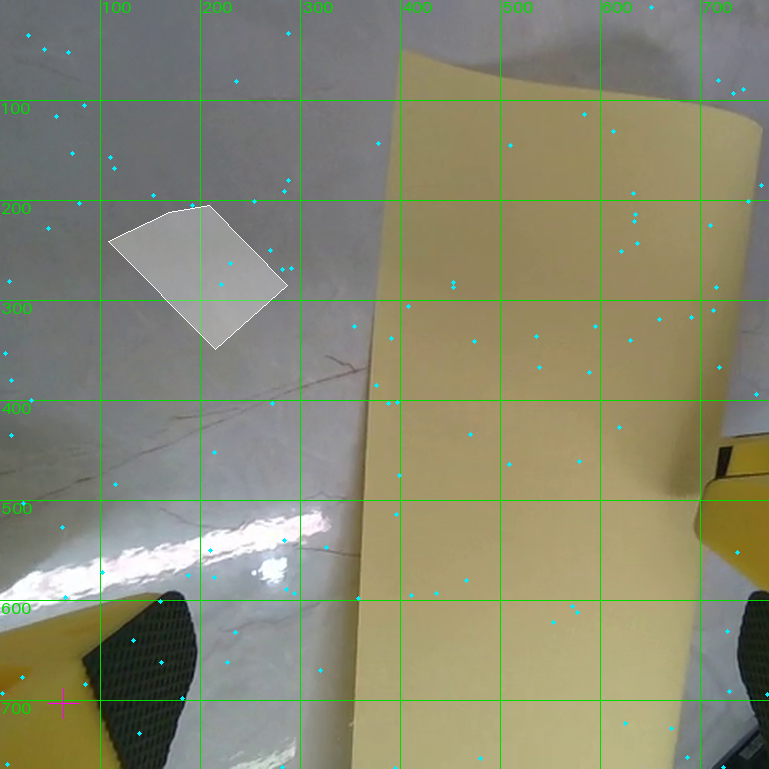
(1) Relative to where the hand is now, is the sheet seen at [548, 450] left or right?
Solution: right
